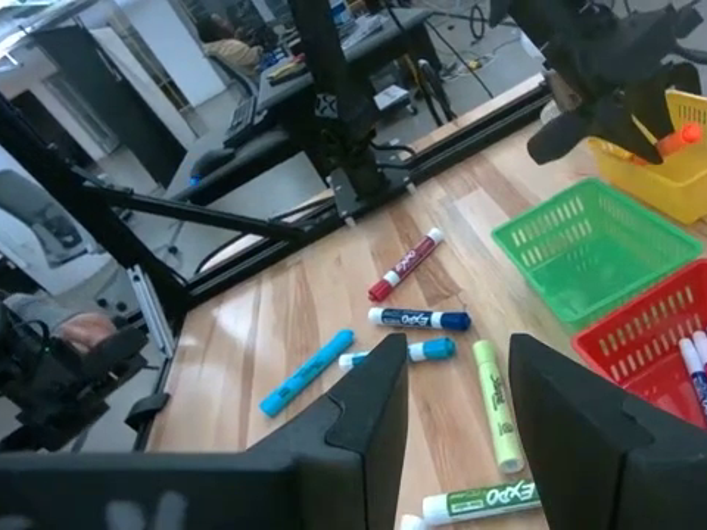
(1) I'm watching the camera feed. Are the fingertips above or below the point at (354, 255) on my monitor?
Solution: In the photo, the fingertips are below the point at (354, 255).
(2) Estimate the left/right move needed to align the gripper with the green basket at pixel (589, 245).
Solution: 16.3 cm right to line up with the green basket at pixel (589, 245).
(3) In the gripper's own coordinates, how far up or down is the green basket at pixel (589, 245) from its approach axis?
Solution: In the end effector's frame, the vertical correction needed to align with the green basket at pixel (589, 245) is 8.8 cm down.
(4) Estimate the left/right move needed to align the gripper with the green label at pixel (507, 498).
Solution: 5.0 cm right to line up with the green label at pixel (507, 498).
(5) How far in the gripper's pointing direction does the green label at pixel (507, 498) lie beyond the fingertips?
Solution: It's 13.7 cm.
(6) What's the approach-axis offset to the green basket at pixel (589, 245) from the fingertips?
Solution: That'd be 35.1 cm.
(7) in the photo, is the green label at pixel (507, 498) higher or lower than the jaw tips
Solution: In the photo, the green label at pixel (507, 498) appears lower than the jaw tips.
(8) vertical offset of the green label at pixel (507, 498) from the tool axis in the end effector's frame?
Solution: For the arm to point straight at the green label at pixel (507, 498), its up/down shift in the gripper's own frame is 18.9 cm down.
